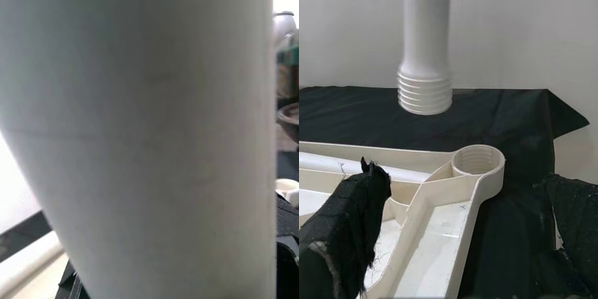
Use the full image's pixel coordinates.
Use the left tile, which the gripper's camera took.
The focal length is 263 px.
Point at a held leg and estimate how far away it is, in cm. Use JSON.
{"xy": [143, 129], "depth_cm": 4.7}
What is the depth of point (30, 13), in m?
0.040
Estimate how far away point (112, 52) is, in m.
0.042
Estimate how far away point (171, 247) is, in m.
0.056
